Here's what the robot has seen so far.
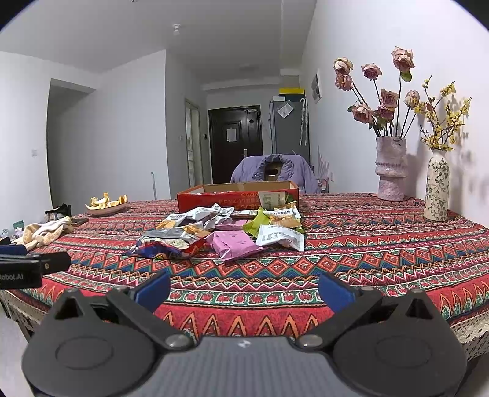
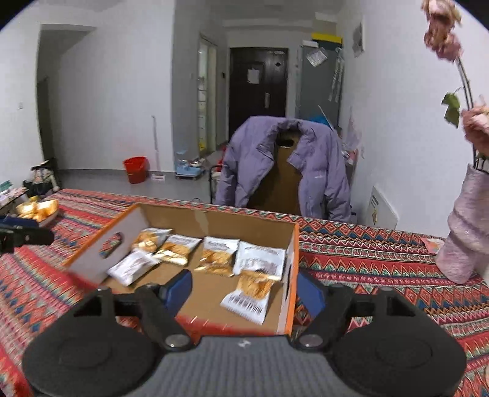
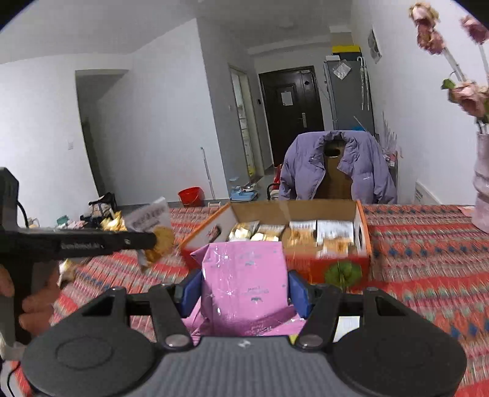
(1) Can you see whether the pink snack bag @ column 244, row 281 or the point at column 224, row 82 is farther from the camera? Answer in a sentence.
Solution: Between the pink snack bag @ column 244, row 281 and the point at column 224, row 82, the one lying at greater depth is the point at column 224, row 82.
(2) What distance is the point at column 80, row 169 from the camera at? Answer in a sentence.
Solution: The depth of the point at column 80, row 169 is 2.25 metres.
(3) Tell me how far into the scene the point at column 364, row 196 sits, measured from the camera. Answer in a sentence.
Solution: Measured from the camera, the point at column 364, row 196 is 1.04 metres away.
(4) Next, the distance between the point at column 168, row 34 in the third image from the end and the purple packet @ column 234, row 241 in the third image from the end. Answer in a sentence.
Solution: The distance from the point at column 168, row 34 in the third image from the end to the purple packet @ column 234, row 241 in the third image from the end is 3.16 metres.
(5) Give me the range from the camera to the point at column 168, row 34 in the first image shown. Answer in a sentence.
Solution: The point at column 168, row 34 in the first image shown sits 2.08 metres from the camera.
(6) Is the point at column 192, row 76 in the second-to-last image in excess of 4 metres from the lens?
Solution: No.
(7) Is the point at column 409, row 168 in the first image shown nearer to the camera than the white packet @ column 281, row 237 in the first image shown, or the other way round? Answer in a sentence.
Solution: Out of the white packet @ column 281, row 237 in the first image shown and the point at column 409, row 168 in the first image shown, closest to the camera is the white packet @ column 281, row 237 in the first image shown.
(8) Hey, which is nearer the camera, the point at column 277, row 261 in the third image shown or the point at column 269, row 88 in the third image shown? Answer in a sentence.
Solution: Of the point at column 269, row 88 in the third image shown and the point at column 277, row 261 in the third image shown, the one nearer the lens is the point at column 277, row 261 in the third image shown.
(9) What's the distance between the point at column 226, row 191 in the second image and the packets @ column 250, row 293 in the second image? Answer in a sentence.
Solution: The real-world distance between the point at column 226, row 191 in the second image and the packets @ column 250, row 293 in the second image is approximately 1.02 metres.
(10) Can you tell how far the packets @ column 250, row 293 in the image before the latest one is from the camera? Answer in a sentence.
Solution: The packets @ column 250, row 293 in the image before the latest one appears at a camera distance of 0.32 metres.
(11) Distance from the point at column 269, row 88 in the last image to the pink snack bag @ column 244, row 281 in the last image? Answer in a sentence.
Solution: The pink snack bag @ column 244, row 281 in the last image and the point at column 269, row 88 in the last image are 4.95 metres apart.
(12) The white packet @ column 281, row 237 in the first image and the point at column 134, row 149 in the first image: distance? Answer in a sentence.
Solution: The vector from the white packet @ column 281, row 237 in the first image to the point at column 134, row 149 in the first image has a length of 3.23 metres.
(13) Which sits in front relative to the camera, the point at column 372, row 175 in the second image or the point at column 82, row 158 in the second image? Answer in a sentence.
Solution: Of the point at column 372, row 175 in the second image and the point at column 82, row 158 in the second image, the lower depth value goes to the point at column 372, row 175 in the second image.
